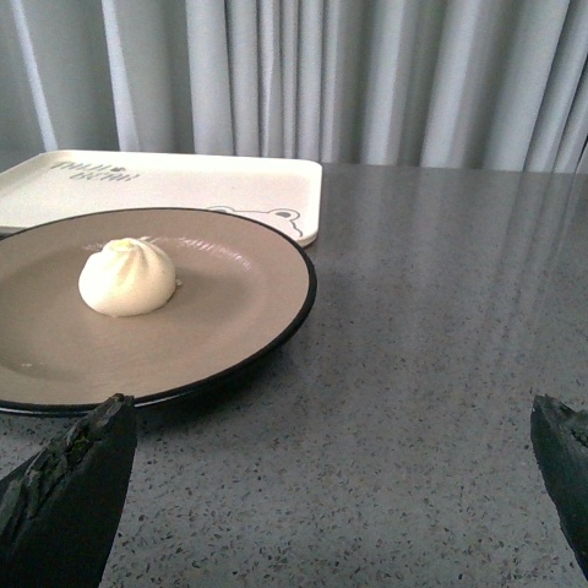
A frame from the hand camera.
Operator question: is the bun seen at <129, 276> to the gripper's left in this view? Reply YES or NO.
YES
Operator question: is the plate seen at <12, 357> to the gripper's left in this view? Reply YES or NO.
YES
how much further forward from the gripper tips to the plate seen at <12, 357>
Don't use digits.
thirteen centimetres
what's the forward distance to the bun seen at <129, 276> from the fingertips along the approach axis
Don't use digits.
eighteen centimetres
